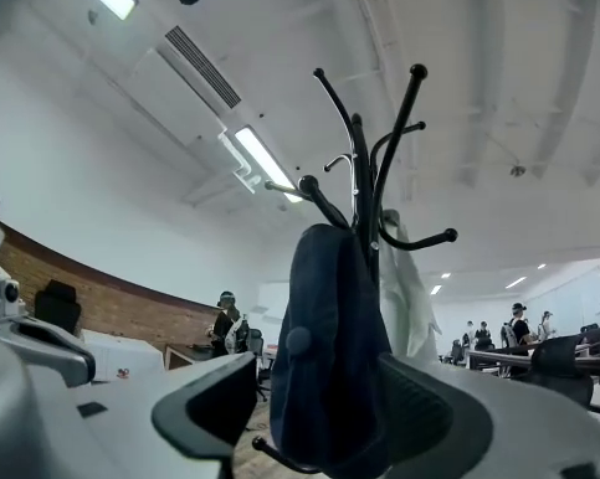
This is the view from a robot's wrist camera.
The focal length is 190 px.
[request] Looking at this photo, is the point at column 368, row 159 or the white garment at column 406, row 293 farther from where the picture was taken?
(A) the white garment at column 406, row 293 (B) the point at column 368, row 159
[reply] B
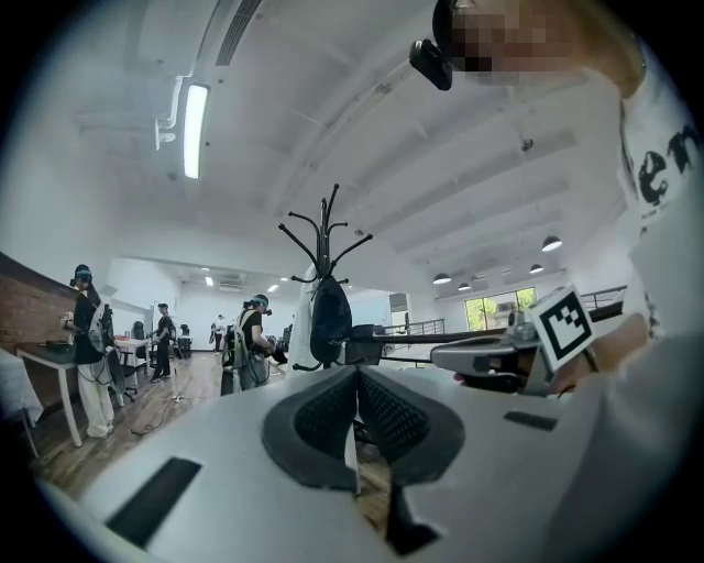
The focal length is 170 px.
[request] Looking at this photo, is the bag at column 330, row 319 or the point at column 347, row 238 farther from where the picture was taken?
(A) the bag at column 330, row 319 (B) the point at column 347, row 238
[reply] B
